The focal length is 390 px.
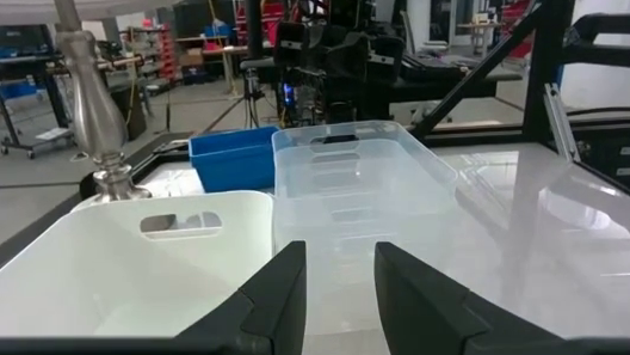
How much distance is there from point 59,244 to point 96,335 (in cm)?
7.8

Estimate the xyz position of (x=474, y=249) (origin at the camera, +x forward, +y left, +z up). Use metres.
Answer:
(0.362, -0.149, -0.067)

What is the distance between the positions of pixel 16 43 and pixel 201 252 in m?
4.225

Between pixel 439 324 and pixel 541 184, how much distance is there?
1.515ft

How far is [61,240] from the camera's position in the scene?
239 mm

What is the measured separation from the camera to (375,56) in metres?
0.558

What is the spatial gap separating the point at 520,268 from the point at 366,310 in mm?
145

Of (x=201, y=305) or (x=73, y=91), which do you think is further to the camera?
(x=73, y=91)

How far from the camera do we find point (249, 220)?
0.930ft

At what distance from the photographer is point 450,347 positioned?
6.2 centimetres

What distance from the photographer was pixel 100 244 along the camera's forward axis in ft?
0.867

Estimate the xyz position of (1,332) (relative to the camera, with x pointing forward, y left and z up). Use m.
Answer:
(0.196, 0.166, -0.082)

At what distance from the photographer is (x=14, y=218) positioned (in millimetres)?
2302

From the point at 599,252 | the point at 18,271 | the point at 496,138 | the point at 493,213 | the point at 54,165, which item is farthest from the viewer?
the point at 54,165

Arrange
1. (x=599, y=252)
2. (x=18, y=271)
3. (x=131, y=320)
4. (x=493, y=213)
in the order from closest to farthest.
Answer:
(x=18, y=271) → (x=131, y=320) → (x=599, y=252) → (x=493, y=213)

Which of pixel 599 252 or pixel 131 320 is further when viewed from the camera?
pixel 599 252

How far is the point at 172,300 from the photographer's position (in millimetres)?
299

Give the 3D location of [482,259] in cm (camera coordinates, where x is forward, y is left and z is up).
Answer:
(34.8, -15.1, -7.4)

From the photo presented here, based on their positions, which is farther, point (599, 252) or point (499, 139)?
point (499, 139)

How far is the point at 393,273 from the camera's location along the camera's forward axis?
3.44 inches

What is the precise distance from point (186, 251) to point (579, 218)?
1.243ft

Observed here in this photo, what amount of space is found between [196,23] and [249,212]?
185.61 inches

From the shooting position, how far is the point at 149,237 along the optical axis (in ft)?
0.925
